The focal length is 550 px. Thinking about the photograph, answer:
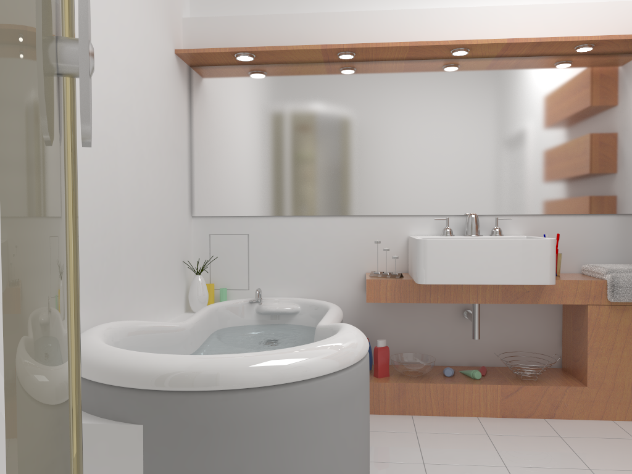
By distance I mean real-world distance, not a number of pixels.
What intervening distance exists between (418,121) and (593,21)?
104 centimetres

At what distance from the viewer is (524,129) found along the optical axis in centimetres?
308

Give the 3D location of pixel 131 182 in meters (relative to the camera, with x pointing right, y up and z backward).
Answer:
(-0.82, 0.24, -2.42)

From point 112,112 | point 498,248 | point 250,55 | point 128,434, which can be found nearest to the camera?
point 128,434

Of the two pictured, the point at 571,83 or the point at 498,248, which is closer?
the point at 498,248

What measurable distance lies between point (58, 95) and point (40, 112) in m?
0.07

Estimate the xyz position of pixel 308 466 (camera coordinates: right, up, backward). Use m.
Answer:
(-0.02, -0.63, -1.51)

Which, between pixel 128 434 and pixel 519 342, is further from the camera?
pixel 519 342

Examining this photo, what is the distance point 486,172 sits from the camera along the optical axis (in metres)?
3.11

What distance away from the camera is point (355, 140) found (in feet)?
10.4

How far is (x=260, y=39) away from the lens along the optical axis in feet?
10.1

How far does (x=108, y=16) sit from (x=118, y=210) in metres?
0.78

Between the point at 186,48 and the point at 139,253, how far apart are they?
4.26 ft

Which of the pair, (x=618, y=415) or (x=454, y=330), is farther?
(x=454, y=330)

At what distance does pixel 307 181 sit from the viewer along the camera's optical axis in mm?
3200

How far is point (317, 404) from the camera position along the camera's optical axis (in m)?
1.52

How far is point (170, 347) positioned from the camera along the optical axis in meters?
2.26

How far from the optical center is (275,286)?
3244 mm

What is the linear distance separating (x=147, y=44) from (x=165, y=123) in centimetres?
41

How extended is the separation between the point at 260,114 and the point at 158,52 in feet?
2.26

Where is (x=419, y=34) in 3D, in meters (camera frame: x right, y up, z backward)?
(0.56, 1.11, -2.99)

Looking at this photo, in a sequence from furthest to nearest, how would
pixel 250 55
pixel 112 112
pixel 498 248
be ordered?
1. pixel 250 55
2. pixel 498 248
3. pixel 112 112

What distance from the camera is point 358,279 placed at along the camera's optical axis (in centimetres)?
320
